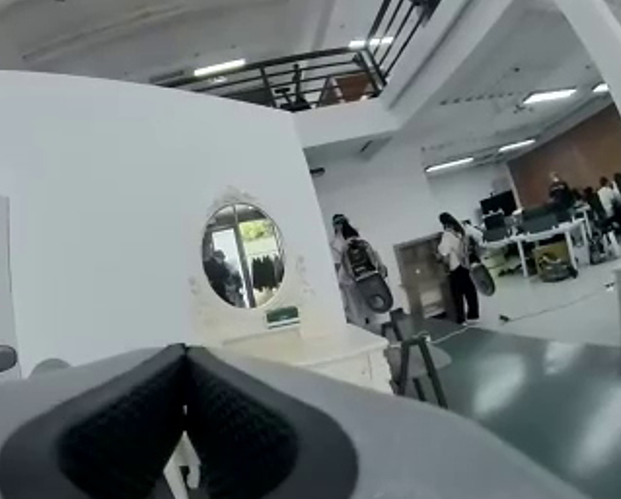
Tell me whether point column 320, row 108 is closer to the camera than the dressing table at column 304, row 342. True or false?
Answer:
False
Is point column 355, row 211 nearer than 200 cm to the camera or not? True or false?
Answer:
False
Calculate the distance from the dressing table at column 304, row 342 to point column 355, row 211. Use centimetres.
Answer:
About 334.6 cm
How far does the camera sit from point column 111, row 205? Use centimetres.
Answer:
About 140.0 cm
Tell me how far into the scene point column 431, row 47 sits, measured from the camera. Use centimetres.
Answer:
About 248.0 cm
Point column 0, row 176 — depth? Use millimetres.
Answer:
About 1203 mm
